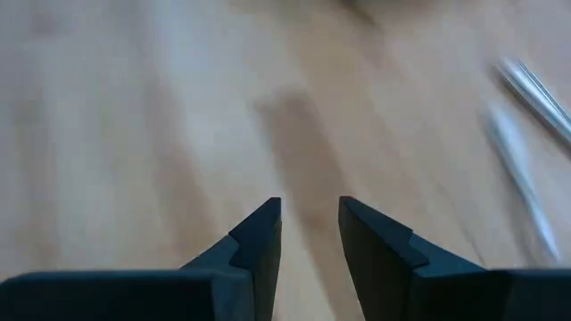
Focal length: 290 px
In the approach direction, what's the distance between the fingertips and the silverware at [522, 81]? Answer: About 13.1 cm.
Lining up with the silverware at [522, 81] — what's the left/right and up/down move for the gripper? Answer: 17.1 cm right; 3.6 cm up.
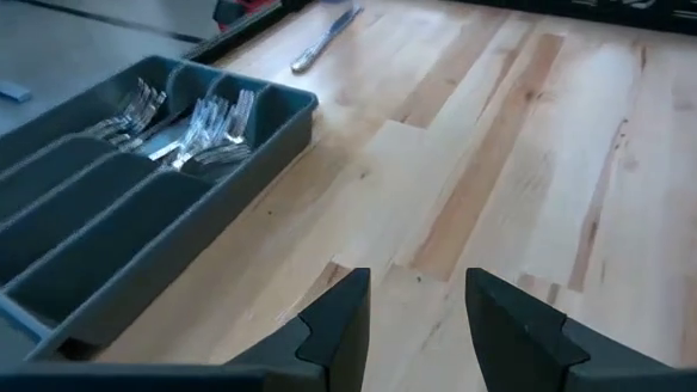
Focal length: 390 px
In the approach direction, what's the distance between the fingertips and the compartmented tray at [111, 219]? Answer: About 16.3 cm.
